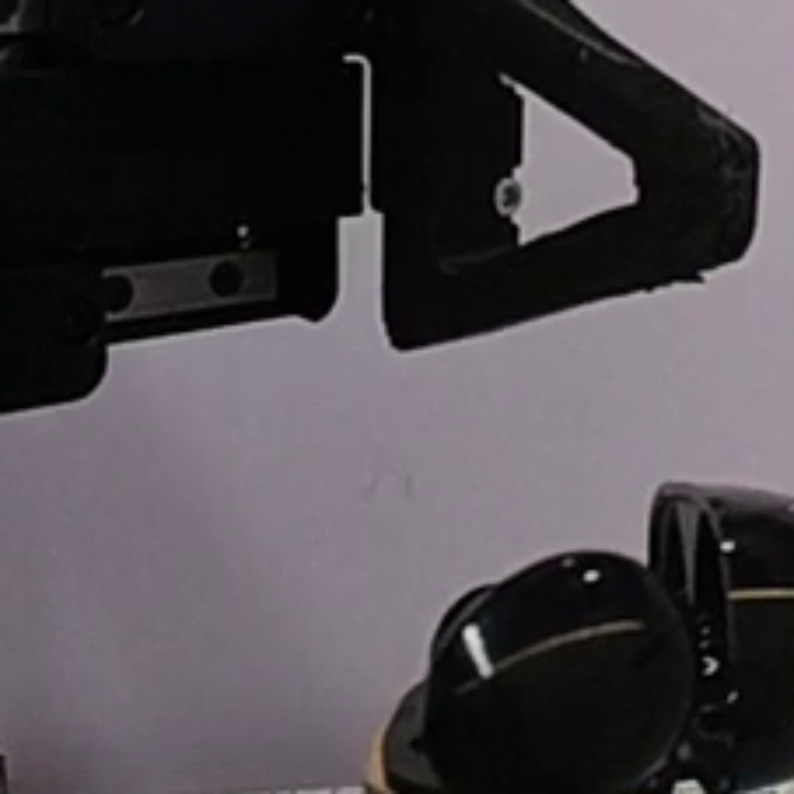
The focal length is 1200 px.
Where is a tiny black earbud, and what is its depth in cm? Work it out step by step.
Position in the image: (561, 673)
Edge pixels: (433, 668), (689, 700)
Apparent size = √((689 − 433)² + (700 − 668)²) = 258 px
Physical size ≈ 1.7 cm
Depth = focal length × physical size ÷ apparent size = 1200 × 1.7 ÷ 258 = 7.9 cm
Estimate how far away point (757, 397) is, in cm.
94.1
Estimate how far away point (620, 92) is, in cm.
14.6
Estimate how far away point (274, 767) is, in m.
0.80
